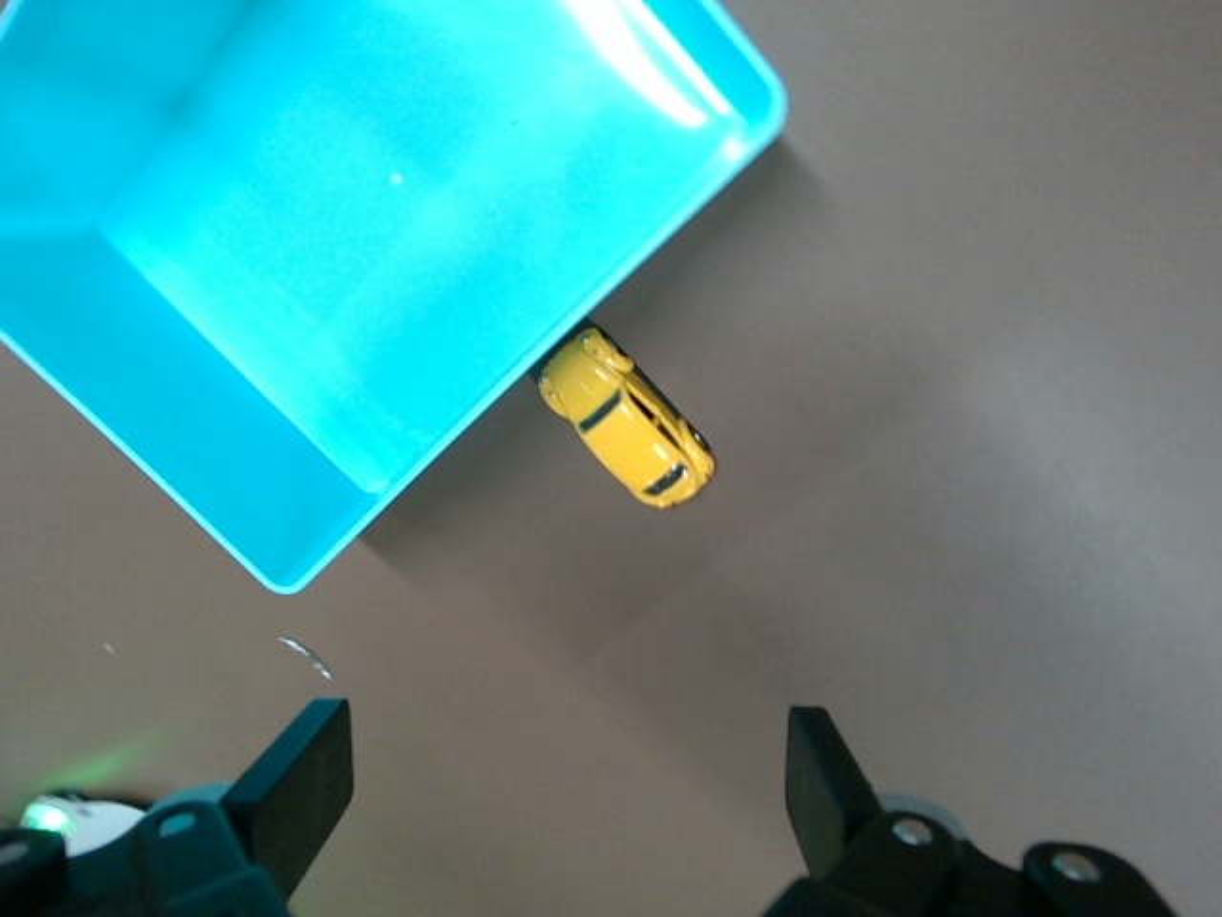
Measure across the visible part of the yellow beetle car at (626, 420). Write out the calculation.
Physical size ≈ 4.8 cm
Edge pixels: (594, 451), (658, 391)
Size in the image = √((658 - 594)² + (451 - 391)²) = 88 px
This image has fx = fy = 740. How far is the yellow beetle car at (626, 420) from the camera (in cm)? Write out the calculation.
Distance from the camera = focal length × physical size / size in the image = 740 × 4.8 / 88 = 40.4 cm
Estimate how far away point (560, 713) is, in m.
0.486
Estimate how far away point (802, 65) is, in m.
0.344
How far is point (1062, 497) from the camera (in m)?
0.395
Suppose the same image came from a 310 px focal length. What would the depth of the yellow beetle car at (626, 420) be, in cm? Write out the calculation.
Distance from the camera = focal length × physical size / size in the image = 310 × 4.8 / 88 = 16.9 cm
